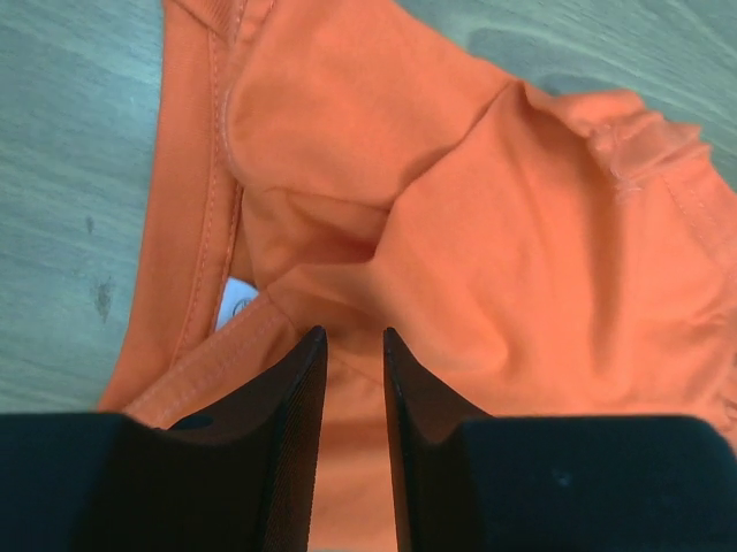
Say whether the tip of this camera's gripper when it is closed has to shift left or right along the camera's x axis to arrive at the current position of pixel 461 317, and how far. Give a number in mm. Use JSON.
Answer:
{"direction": "right", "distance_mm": 40}

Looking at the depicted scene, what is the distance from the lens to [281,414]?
0.259 ft

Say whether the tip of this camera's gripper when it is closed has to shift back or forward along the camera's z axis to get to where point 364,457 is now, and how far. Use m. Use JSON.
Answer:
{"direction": "forward", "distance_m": 0.023}

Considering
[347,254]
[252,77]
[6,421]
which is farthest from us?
[347,254]

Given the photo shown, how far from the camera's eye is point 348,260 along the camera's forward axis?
0.15m

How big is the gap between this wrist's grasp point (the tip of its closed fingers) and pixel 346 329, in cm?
0.9

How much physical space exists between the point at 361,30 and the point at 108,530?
142 millimetres

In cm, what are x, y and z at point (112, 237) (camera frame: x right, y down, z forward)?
(-8.6, -1.5, 14.9)

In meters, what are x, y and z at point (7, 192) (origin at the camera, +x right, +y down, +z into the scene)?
(-0.113, -0.028, 0.138)

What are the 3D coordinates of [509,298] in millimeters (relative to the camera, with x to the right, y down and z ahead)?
(53, 7, 173)

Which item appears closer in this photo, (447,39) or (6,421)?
(6,421)

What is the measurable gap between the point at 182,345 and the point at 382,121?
0.10m

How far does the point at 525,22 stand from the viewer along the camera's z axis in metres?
0.16

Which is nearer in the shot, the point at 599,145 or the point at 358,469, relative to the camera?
the point at 599,145

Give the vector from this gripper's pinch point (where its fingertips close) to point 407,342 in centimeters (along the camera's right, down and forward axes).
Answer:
(1.9, 0.3, 1.1)

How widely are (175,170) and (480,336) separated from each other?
123 millimetres

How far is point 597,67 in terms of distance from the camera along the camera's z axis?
0.17 metres

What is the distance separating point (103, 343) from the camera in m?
0.16

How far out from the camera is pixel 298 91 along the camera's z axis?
0.14 meters

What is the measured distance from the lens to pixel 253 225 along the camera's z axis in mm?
147

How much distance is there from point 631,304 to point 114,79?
8.06 inches

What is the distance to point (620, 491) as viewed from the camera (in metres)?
0.03

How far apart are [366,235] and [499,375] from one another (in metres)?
0.08

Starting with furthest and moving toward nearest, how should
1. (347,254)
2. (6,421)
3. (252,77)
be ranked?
(347,254)
(252,77)
(6,421)

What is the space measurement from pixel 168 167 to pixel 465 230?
0.10 m

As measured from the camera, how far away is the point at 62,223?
14.4cm
